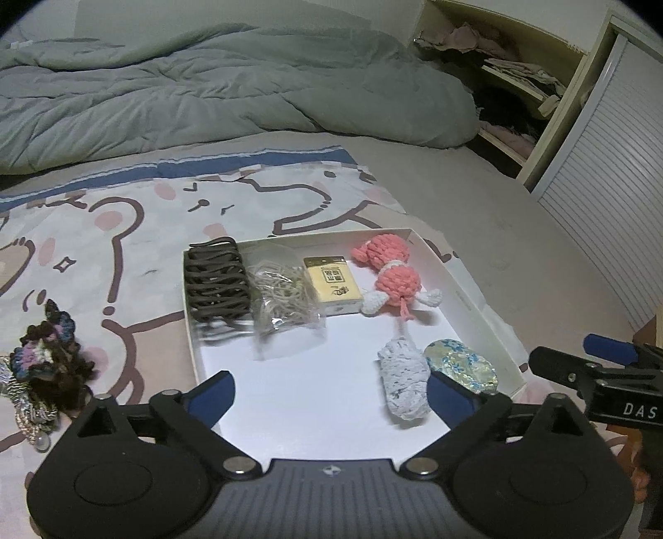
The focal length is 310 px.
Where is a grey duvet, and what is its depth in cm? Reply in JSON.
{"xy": [125, 92], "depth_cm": 46.6}
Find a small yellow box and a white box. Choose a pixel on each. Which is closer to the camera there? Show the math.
Small yellow box: at (339, 294), depth ≈ 34.3 cm
White box: at (311, 403), depth ≈ 28.3 cm
Comparison: 28.3 < 34.3
Answer: white box
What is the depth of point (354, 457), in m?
0.258
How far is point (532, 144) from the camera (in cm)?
87.8
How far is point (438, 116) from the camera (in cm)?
85.9
